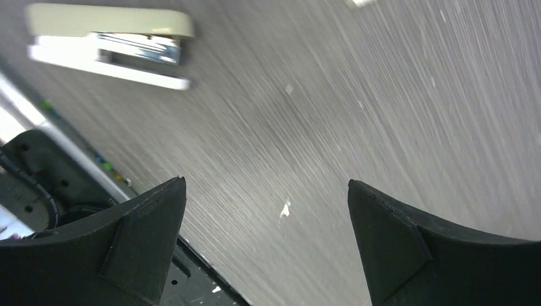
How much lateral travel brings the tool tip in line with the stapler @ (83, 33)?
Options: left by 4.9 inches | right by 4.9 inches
left by 4.9 inches
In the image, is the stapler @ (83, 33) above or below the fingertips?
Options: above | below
above
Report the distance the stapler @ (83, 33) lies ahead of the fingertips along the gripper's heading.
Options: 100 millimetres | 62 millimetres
100 millimetres
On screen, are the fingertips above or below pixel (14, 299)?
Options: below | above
above
